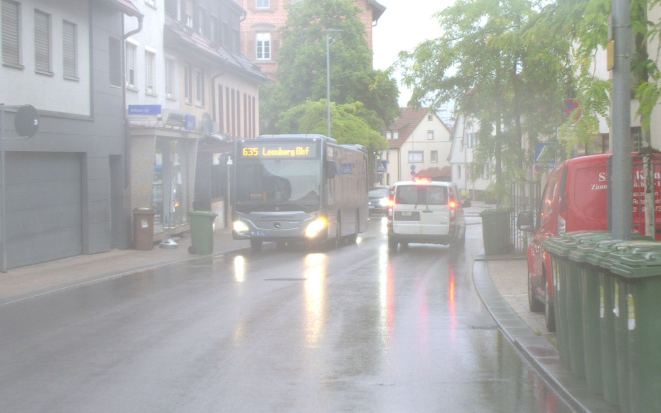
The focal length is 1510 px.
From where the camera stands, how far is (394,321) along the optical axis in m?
39.2

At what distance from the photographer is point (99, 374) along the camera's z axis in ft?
41.3

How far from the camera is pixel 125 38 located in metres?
38.1

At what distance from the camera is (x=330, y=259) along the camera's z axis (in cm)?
3301

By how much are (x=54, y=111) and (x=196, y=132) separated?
46.9 feet

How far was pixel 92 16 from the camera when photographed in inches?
1333

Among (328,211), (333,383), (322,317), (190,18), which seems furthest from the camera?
(190,18)

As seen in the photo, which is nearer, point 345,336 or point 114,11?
point 345,336

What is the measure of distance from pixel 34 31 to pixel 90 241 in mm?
6412

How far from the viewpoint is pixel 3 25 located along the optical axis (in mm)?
26792

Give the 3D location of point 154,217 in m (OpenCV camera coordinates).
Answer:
(-4.53, 0.27, 38.71)

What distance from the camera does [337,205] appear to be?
3925 centimetres

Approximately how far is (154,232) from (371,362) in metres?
25.6

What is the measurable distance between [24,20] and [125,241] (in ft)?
33.7

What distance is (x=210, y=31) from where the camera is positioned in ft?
180

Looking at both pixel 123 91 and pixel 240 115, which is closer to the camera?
pixel 123 91

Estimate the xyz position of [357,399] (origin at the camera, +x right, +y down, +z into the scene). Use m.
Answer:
(0.20, 1.40, 11.09)

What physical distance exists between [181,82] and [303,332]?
31.6 meters

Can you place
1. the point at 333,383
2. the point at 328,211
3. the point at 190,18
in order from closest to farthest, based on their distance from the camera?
1. the point at 333,383
2. the point at 328,211
3. the point at 190,18

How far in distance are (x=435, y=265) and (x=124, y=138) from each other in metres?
8.70

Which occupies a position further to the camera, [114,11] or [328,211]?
[328,211]

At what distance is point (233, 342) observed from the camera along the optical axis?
15246 mm

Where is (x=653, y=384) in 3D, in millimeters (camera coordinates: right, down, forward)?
(1863, 1018, 8750)
